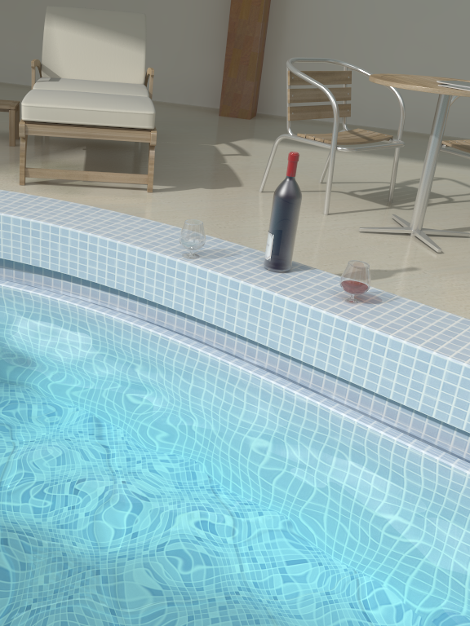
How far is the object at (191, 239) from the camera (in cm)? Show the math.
Endpoints: (195, 219), (191, 258)
Real size ≈ 14.9 cm
Size in the image = √((195 - 191)² + (258 - 219)²) = 39 px
Focal length ≈ 720 px
Depth = focal length · real size / size in the image = 720 · 14.9 / 39 = 275.1 cm
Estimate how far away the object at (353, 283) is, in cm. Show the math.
Endpoints: (352, 260), (352, 302)
Real size ≈ 14.3 cm
Size in the image = 302 - 260 = 42 px
Depth = focal length · real size / size in the image = 720 · 14.3 / 42 = 245.1 cm
